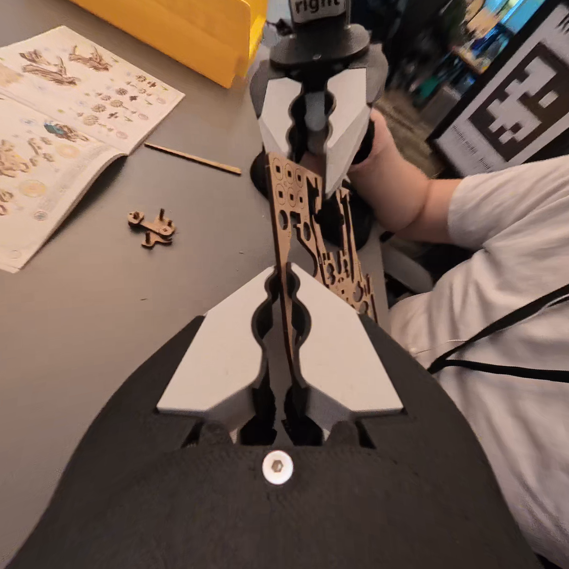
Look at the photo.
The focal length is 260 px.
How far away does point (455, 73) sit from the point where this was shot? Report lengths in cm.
About 372.2 centimetres
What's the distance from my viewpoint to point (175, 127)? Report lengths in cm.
About 31.0 centimetres
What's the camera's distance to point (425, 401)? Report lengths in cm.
About 6.5 centimetres
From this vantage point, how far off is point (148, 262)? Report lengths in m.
About 0.214 metres
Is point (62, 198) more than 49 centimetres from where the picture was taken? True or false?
False
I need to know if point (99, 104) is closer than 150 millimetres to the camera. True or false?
False
